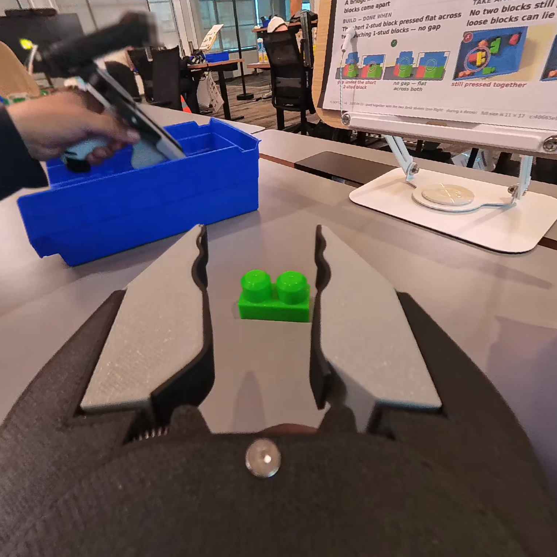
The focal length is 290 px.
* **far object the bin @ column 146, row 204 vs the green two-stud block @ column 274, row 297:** the bin
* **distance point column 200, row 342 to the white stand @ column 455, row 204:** 16.4 inches
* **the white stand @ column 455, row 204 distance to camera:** 15.3 inches
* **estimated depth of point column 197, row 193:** 14.6 inches
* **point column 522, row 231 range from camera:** 13.6 inches
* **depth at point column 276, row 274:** 12.7 inches
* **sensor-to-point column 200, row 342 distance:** 3.0 inches
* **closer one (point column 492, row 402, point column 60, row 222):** point column 492, row 402
